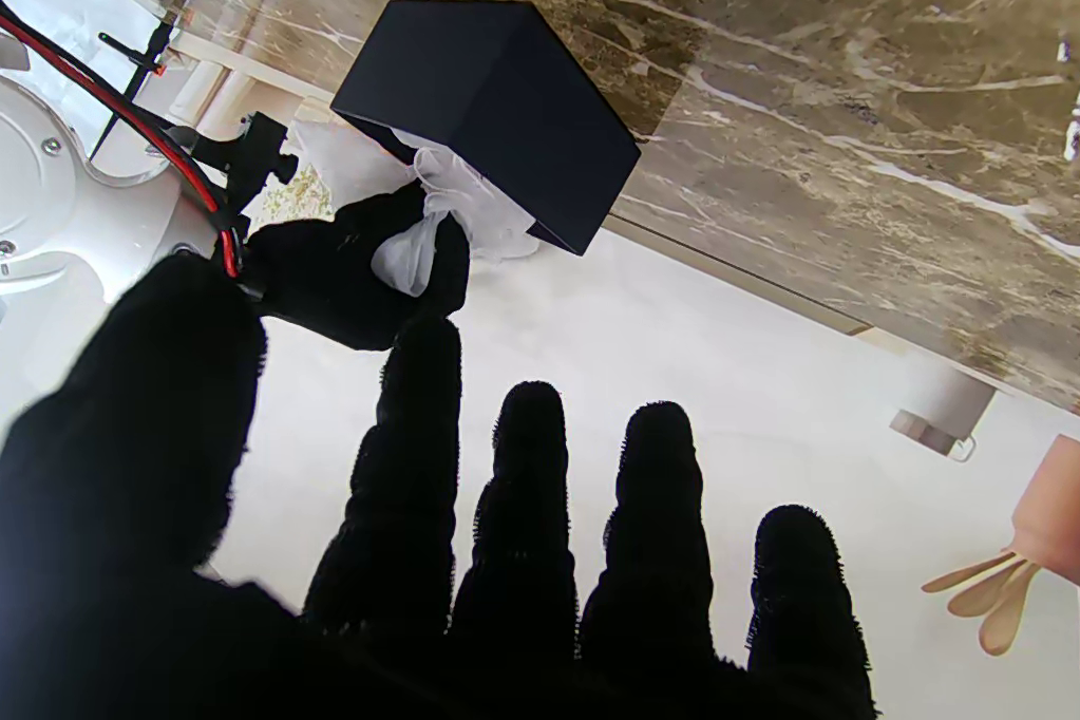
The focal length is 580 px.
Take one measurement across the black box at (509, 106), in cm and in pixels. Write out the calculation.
True span ≈ 17.2 cm
Opposite edges: (374, 29), (629, 174)
Span in pixels = √((629 − 374)² + (174 − 29)²) = 293 px
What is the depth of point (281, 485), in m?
0.77
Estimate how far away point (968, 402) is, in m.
0.47
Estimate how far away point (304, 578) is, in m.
0.72
